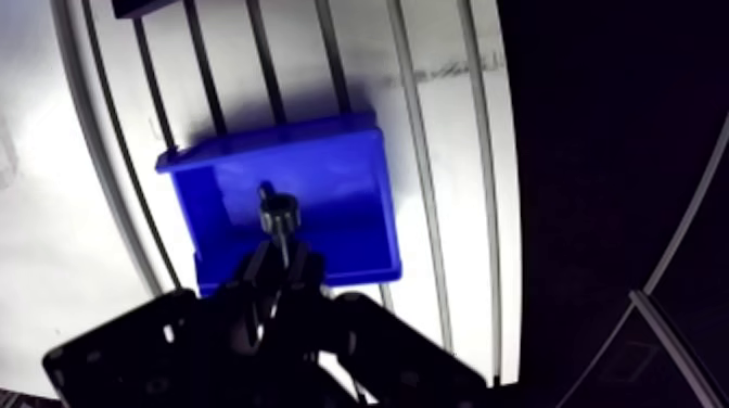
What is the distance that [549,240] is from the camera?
4.440ft

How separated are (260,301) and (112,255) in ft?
0.99

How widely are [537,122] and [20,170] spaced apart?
1.26m

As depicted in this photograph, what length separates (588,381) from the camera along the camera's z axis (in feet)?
5.49

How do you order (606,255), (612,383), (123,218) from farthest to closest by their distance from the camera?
(612,383)
(606,255)
(123,218)

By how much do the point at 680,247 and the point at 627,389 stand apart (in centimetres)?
89.0

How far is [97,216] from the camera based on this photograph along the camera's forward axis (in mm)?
339

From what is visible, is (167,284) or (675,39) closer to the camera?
(167,284)

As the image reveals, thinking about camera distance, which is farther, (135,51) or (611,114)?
(611,114)

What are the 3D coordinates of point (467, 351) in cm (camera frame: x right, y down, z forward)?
(10.7, 13.6, 39.3)

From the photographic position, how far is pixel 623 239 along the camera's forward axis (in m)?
1.33

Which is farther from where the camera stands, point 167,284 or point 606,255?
point 606,255

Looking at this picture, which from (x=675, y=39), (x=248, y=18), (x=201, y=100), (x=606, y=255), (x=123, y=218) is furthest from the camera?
(x=606, y=255)

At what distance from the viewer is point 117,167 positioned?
1.084 feet

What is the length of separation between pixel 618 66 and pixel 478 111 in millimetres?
1124

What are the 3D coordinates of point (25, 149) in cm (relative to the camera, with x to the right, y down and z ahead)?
(-33.3, -6.6, 31.1)

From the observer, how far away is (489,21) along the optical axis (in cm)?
26.7

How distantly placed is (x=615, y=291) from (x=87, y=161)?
68.84 inches

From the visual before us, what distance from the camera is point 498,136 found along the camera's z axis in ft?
0.99

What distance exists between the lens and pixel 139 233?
1.176ft

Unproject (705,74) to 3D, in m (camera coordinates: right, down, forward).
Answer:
(1.223, -0.499, 1.029)

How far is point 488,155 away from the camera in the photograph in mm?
318

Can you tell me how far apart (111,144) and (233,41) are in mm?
150
